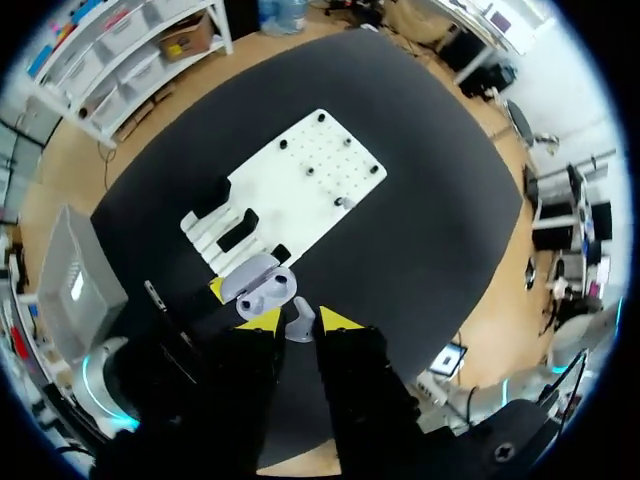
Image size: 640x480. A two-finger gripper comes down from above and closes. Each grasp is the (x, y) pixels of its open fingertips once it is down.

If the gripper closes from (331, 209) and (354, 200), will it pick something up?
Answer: Yes

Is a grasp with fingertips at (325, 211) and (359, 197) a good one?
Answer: Yes

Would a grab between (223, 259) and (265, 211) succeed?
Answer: Yes

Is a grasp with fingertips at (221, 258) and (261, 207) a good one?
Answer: Yes

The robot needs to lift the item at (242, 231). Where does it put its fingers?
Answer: [[231, 221], [251, 244]]

